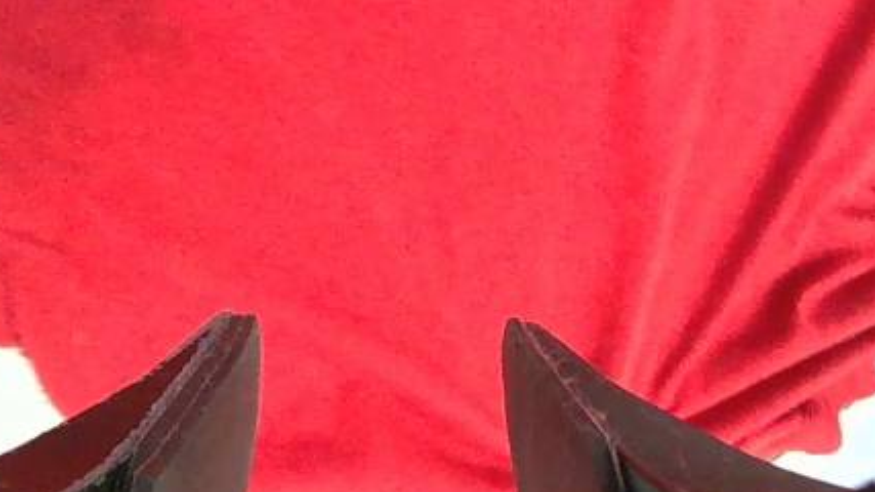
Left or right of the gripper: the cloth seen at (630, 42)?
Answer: right
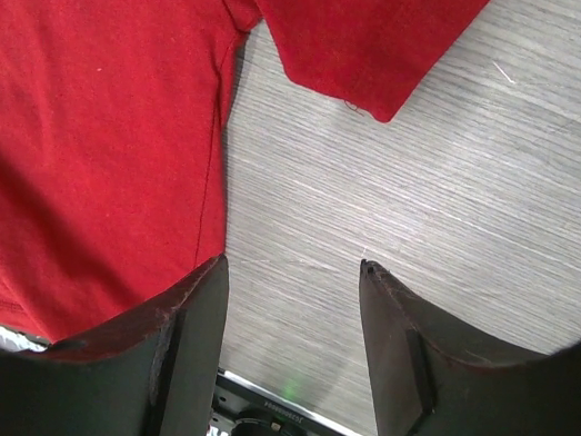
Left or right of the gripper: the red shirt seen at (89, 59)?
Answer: left
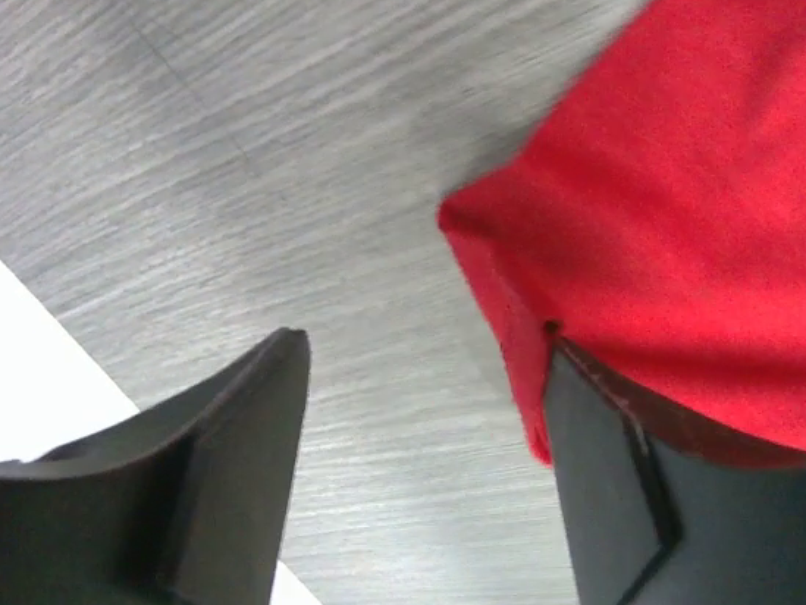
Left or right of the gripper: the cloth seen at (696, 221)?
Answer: right
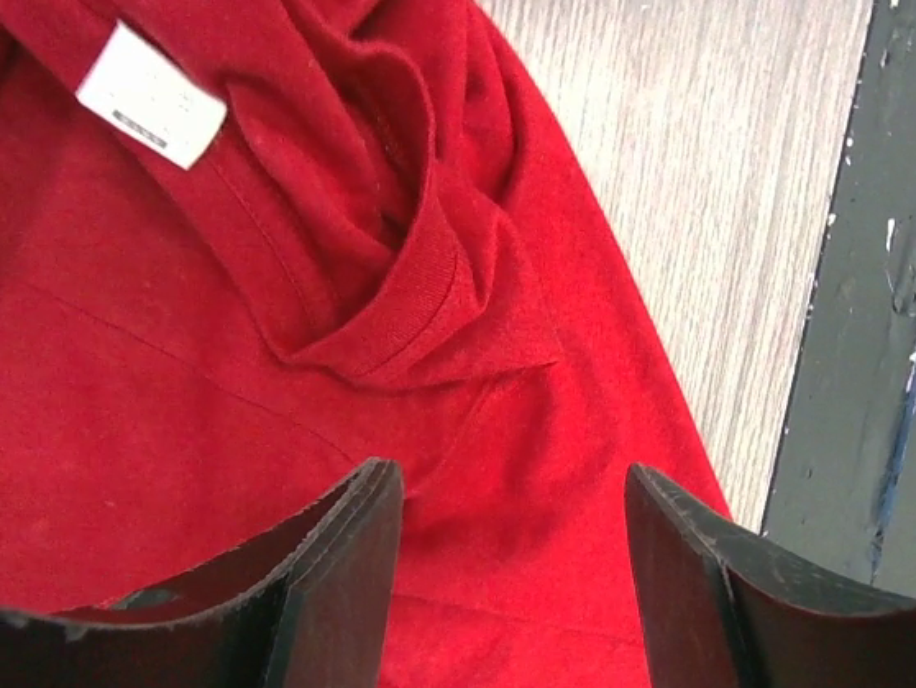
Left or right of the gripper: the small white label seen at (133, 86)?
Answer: left
